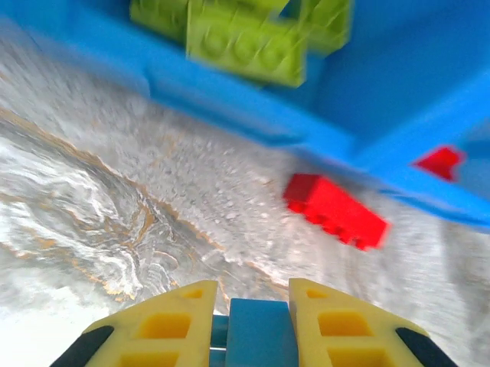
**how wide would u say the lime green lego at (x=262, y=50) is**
1.2 inches.

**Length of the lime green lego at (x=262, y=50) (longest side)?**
2.5 inches.

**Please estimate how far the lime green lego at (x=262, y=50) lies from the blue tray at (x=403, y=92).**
2.9 inches.

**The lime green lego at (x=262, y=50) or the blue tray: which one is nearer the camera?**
The blue tray.

